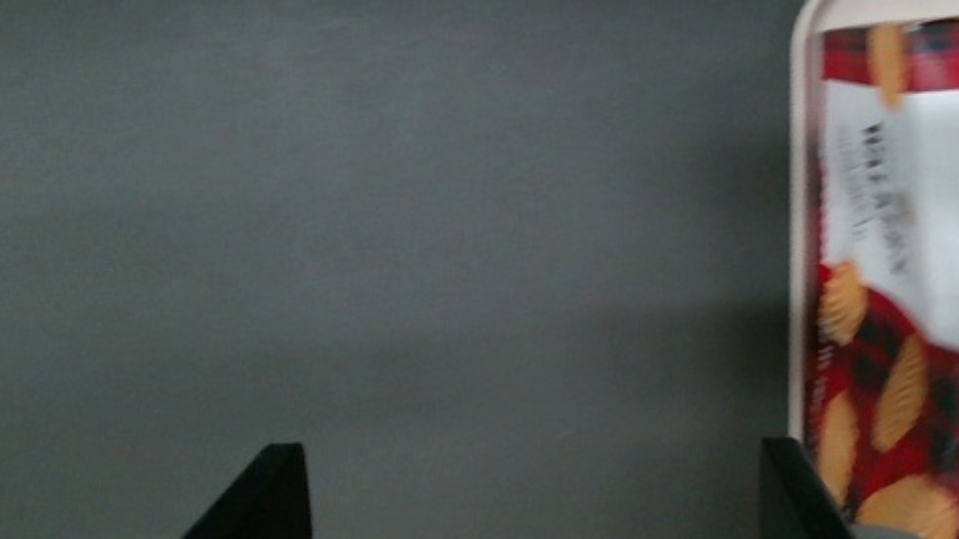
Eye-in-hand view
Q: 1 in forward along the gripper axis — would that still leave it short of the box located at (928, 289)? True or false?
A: True
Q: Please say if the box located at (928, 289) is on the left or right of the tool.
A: Right
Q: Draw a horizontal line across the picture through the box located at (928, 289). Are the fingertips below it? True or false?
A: True
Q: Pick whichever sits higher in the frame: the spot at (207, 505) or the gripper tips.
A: The gripper tips
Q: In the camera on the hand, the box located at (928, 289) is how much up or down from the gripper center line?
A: Up: 0.8 in
